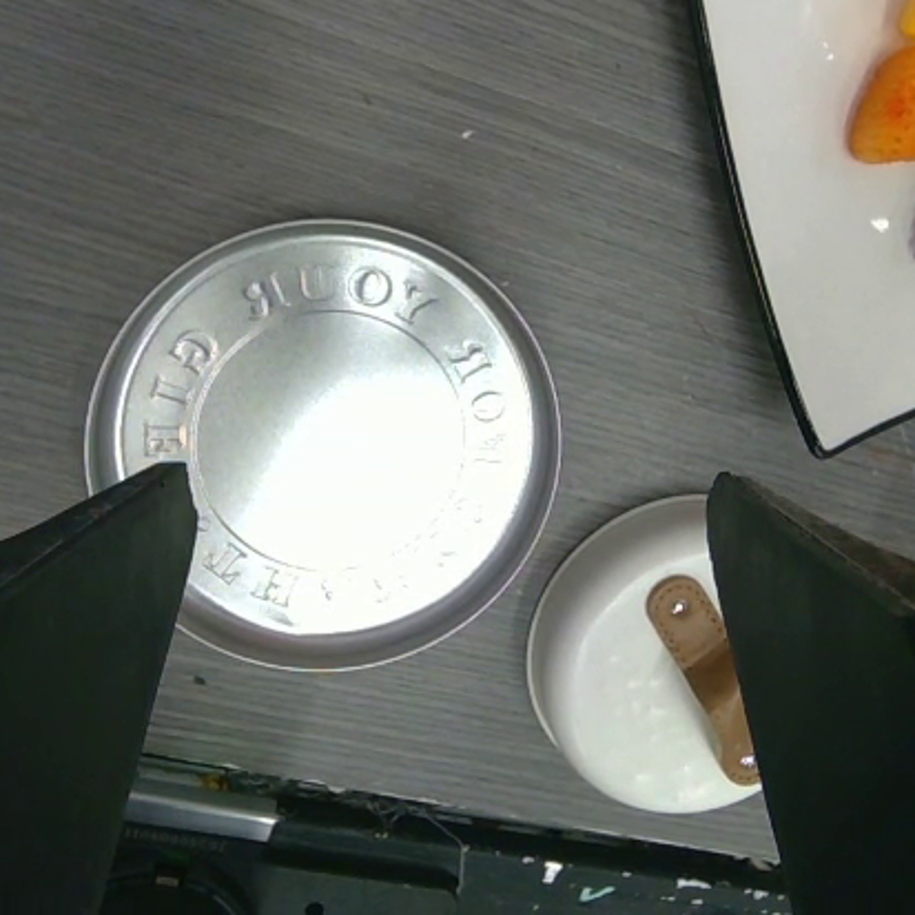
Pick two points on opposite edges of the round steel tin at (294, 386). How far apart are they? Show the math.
Real span: about 14.2 cm
Edge pixels: (206, 253), (454, 629)
Apparent span = sqrt((454 - 206)^2 + (629 - 253)^2) = 450 px
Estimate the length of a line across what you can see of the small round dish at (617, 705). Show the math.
Real span: about 9.8 cm
Edge pixels: (604, 526), (657, 811)
Apparent span = sqrt((657 - 604)^2 + (811 - 526)^2) = 290 px
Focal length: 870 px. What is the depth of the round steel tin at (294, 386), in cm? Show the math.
Depth = focal length * real span / apparent span = 870 * 14.2 / 450 = 27.5 cm
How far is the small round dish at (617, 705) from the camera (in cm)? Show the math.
Depth = focal length * real span / apparent span = 870 * 9.8 / 290 = 29.4 cm
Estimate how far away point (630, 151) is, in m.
0.264
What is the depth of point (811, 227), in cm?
26.3
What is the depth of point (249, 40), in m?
0.240
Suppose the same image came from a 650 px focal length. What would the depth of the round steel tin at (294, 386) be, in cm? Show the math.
Depth = focal length * real span / apparent span = 650 * 14.2 / 450 = 20.5 cm
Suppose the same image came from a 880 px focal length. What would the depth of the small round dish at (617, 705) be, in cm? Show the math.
Depth = focal length * real span / apparent span = 880 * 9.8 / 290 = 29.7 cm
